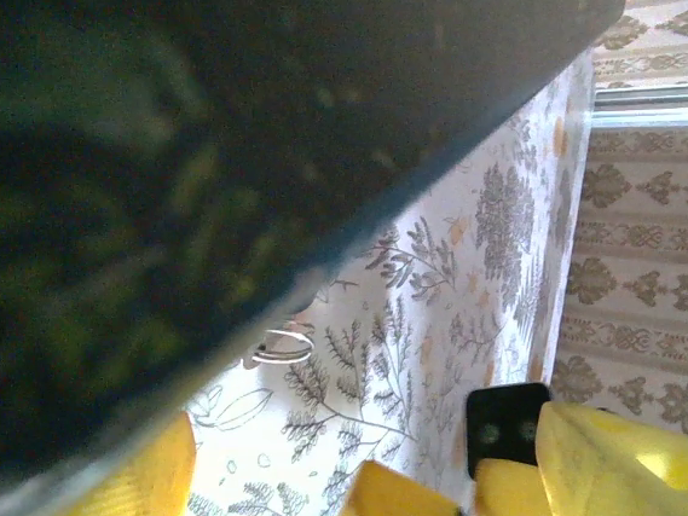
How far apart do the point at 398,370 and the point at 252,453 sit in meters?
0.090

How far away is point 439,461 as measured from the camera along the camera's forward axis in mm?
267

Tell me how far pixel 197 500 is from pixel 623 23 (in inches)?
25.41

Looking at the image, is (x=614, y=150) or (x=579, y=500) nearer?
(x=579, y=500)

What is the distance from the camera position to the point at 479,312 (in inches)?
11.70

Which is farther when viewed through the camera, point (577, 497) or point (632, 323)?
point (632, 323)

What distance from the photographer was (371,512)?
0.440 feet

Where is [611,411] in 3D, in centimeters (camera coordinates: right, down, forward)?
(34.6, 19.9, 59.4)

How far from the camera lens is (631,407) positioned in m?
0.583

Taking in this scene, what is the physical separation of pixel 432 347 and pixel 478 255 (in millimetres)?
74

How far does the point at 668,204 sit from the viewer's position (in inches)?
24.40

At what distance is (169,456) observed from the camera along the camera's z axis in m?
0.084

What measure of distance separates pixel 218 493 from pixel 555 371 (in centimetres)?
61.9

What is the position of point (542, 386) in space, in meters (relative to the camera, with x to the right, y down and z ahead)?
(0.088, 0.057, 0.205)

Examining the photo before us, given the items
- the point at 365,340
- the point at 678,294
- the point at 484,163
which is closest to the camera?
the point at 365,340

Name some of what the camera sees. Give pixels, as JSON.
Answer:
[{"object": "key ring", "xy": [284, 346]}]

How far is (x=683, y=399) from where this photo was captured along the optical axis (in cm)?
55.7

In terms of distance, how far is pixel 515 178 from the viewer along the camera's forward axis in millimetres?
334
